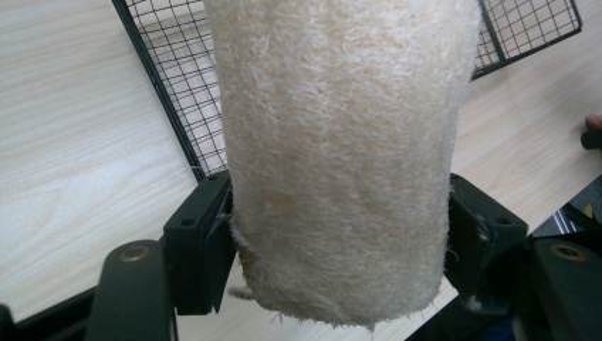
<question>Which one is closer up, the surface at (527, 68) or the surface at (192, 108)? Return JSON.</question>
<answer>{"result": "surface at (192, 108)"}</answer>
<question>How far into the scene is the surface at (127, 205), counting from the camera? Measure in cm. Return JSON.</question>
<answer>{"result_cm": 22.3}</answer>
<question>Farther one, the surface at (80, 174) or the surface at (185, 232)? Return JSON.</question>
<answer>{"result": "surface at (80, 174)"}</answer>
<question>How far apart are the surface at (192, 108) and the surface at (127, 205) in real space, point to point? Measure in cm. Return JSON.</question>
<answer>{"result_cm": 8.7}</answer>
